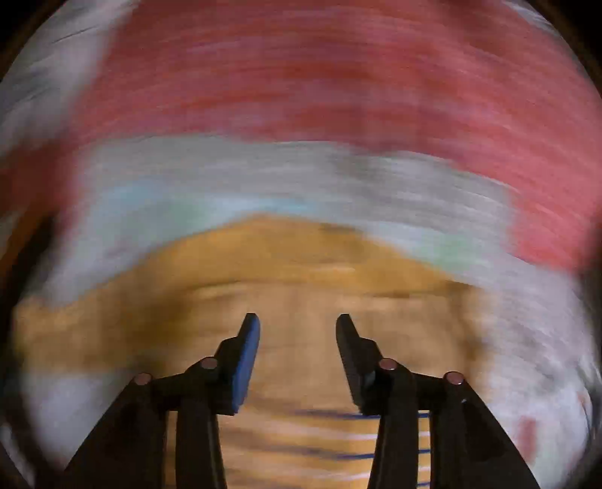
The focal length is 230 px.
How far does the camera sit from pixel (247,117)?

305mm

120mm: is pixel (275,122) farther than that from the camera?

yes

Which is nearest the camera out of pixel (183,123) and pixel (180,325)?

pixel (180,325)

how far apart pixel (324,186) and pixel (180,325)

282mm

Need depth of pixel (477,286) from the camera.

287mm

